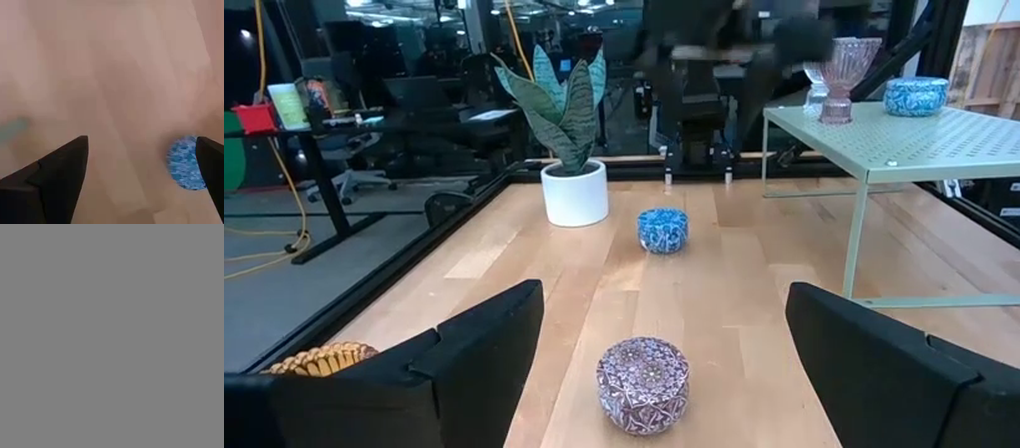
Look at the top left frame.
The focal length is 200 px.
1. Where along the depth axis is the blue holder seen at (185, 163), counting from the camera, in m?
around 0.228 m
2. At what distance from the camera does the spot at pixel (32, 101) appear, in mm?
around 259 mm
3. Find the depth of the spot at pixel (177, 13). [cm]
around 23.3 cm
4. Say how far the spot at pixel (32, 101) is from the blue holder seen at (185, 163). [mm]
around 200 mm
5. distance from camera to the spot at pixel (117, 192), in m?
around 0.279 m
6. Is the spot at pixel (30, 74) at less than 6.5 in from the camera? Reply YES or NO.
NO
